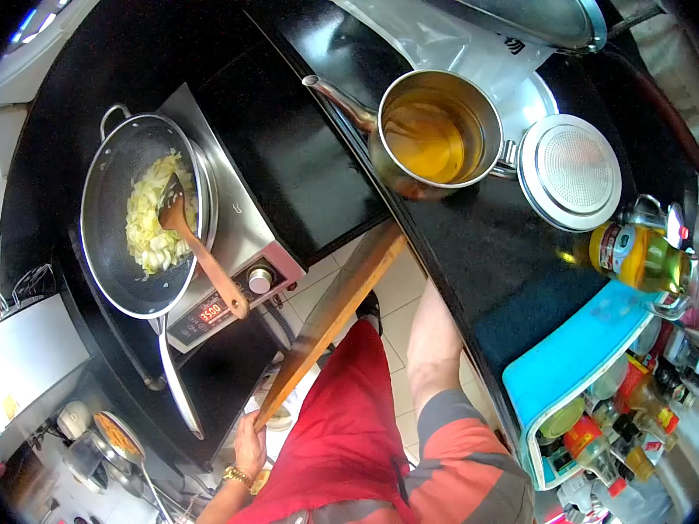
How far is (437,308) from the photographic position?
389 mm

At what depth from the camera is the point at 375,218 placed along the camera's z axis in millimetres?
478

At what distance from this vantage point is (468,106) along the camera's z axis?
21.1cm

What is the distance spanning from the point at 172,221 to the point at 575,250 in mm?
616

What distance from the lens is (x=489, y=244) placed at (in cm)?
32.3

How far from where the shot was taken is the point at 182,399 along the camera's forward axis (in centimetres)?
31.4

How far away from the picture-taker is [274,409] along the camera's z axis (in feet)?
1.507

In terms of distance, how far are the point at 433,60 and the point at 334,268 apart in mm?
1025

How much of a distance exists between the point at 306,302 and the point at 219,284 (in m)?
0.996

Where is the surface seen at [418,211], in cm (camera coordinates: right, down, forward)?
(8.7, -6.4, 32.7)

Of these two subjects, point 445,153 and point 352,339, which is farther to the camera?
point 352,339

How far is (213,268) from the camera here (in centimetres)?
29.1

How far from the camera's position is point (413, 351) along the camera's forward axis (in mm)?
401

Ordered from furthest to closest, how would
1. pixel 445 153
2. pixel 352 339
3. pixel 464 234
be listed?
pixel 352 339 → pixel 464 234 → pixel 445 153

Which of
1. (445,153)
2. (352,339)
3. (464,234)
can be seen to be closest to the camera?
(445,153)

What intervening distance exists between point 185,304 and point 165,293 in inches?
2.09

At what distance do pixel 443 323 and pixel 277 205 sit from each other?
1.309 feet

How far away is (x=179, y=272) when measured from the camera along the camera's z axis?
0.403 metres

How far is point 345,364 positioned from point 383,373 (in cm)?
12.1

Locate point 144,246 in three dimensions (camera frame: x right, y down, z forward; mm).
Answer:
(-368, -32, 378)

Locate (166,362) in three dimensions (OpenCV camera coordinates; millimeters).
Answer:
(-278, 149, 318)
